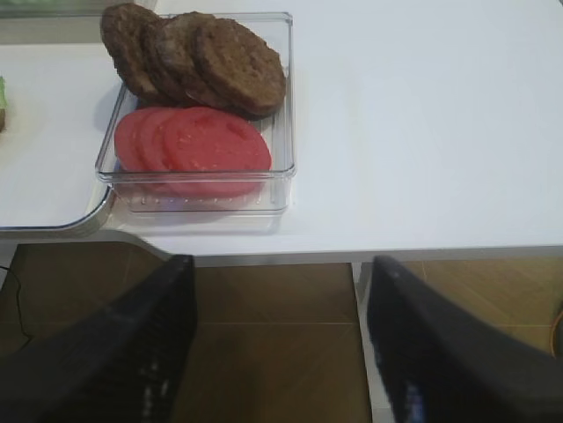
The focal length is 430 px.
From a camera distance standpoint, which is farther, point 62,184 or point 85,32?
point 85,32

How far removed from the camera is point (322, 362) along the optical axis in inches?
42.54

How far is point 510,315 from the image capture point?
1119mm

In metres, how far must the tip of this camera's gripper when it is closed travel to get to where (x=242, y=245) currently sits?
0.186

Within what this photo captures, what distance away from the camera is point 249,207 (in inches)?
12.72

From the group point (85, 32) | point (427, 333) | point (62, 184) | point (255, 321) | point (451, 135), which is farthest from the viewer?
point (255, 321)

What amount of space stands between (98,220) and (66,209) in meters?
0.038

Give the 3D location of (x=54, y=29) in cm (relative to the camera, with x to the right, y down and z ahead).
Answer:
(-23.5, -17.2, 44.3)

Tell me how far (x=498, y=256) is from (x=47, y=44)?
18.50 inches

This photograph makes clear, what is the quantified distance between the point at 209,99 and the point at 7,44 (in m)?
0.270

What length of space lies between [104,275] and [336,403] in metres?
0.717

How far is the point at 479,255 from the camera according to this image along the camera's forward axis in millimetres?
309

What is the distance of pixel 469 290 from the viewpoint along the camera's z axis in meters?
1.160

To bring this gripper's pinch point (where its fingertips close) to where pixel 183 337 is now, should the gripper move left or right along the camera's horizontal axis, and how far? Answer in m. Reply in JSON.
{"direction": "left", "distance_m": 0.020}

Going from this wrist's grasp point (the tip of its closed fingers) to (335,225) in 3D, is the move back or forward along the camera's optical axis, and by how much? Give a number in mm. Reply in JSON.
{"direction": "forward", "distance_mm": 193}

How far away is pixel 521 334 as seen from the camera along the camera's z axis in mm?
1089

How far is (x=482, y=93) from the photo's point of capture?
0.396m

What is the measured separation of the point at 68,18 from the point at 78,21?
0.035 ft

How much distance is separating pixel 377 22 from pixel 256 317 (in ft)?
2.864

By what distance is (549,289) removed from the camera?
115.7 cm

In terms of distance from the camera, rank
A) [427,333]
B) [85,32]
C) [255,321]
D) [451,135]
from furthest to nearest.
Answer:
1. [255,321]
2. [85,32]
3. [451,135]
4. [427,333]

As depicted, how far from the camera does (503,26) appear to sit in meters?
0.457

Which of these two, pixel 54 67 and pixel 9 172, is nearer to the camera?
pixel 9 172

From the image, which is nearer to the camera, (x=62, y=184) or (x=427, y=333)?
(x=427, y=333)

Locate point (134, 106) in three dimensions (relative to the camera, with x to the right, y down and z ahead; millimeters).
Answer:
(-121, -74, 348)

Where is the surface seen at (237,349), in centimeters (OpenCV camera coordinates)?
(-12.0, 38.8, 110.7)

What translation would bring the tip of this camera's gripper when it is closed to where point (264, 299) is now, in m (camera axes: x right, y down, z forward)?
(-0.053, 0.253, 1.059)
